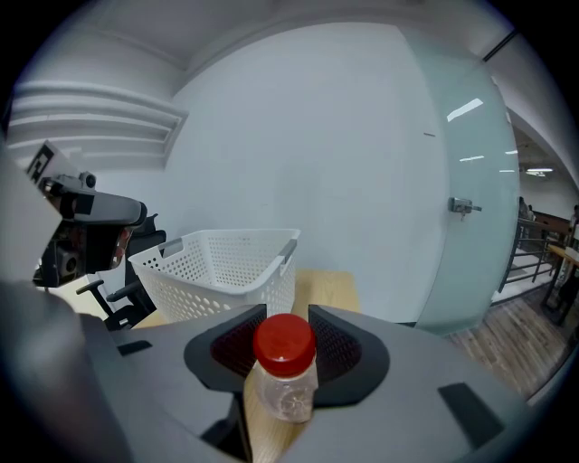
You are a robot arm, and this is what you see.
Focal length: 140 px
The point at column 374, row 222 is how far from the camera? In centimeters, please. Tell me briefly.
The distance between the lens and the point at column 374, row 222 is 71.3 cm.
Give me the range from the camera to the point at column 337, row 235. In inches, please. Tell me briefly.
The distance from the camera to the point at column 337, row 235 is 31.5 in.
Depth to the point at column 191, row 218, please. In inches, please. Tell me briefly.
The depth of the point at column 191, row 218 is 45.4 in.
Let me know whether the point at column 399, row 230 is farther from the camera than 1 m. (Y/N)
N
